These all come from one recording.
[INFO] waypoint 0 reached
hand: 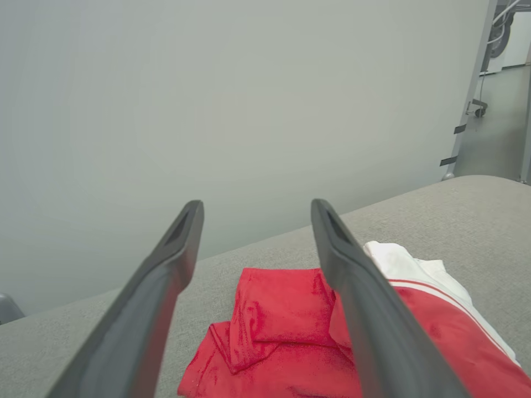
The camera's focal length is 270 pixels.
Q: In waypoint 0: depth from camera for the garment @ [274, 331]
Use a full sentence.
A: The estimated depth of the garment @ [274, 331] from the camera is 26 centimetres.
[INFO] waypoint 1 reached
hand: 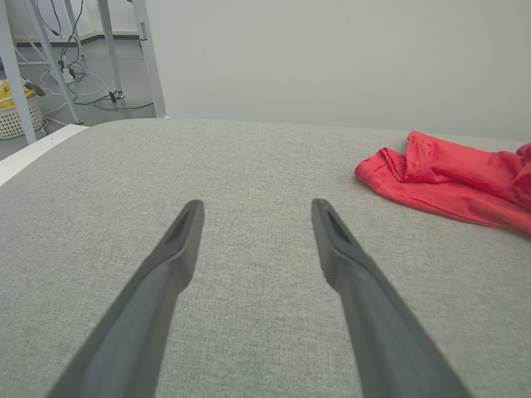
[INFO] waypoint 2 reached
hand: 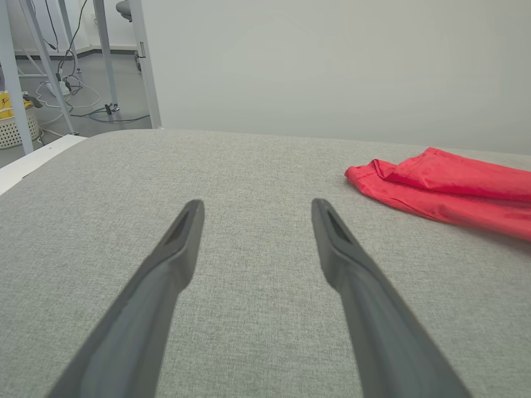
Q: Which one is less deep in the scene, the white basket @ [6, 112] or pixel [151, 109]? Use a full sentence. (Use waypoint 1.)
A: Measured from the camera, the closer of the white basket @ [6, 112] and pixel [151, 109] is the white basket @ [6, 112].
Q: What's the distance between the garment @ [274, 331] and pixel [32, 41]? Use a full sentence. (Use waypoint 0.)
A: Going straight from the garment @ [274, 331] to pixel [32, 41] covers 45 centimetres.
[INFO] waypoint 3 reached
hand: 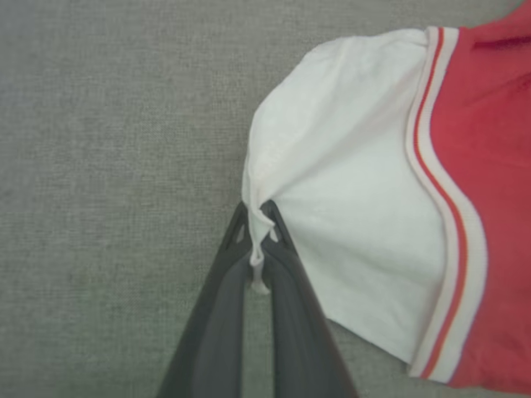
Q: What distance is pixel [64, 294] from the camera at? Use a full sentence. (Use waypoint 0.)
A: Measured from the camera, pixel [64, 294] is 49 centimetres away.
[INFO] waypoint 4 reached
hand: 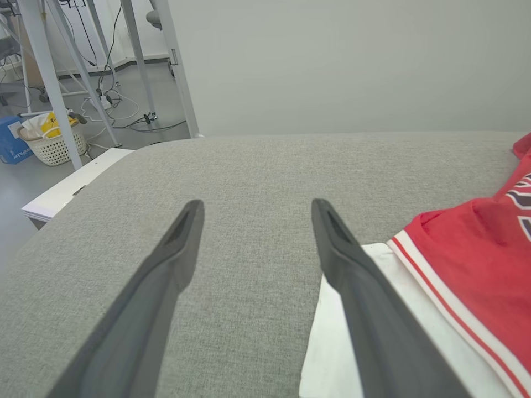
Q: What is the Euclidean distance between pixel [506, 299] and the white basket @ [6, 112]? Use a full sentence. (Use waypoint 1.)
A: Pixel [506, 299] and the white basket @ [6, 112] sit about 152 centimetres from each other.
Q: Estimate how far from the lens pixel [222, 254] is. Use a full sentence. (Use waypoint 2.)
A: The z-distance from the camera to pixel [222, 254] is 23 centimetres.
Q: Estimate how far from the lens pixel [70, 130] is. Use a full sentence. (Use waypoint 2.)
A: Judging by eye, pixel [70, 130] is 119 centimetres from the camera.
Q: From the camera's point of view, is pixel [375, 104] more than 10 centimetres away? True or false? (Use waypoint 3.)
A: True.
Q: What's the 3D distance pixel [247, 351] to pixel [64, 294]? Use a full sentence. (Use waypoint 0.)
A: The 3D distance between pixel [247, 351] and pixel [64, 294] comes to 44 centimetres.
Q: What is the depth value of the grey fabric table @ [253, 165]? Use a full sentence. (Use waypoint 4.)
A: The range from the camera to the grey fabric table @ [253, 165] is 34 centimetres.
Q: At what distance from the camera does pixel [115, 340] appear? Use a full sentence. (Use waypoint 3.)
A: The estimated depth of pixel [115, 340] from the camera is 11 centimetres.
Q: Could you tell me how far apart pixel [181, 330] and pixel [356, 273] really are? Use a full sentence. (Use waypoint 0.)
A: Measured in 3D, the distance from pixel [181, 330] to pixel [356, 273] is 27 centimetres.
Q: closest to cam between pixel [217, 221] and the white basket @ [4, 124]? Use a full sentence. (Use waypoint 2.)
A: Checking pixel [217, 221] against the white basket @ [4, 124], the one with less depth is pixel [217, 221].
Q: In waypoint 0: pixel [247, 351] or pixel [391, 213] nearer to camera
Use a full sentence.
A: Of pixel [247, 351] and pixel [391, 213], the camera is closer to pixel [247, 351].
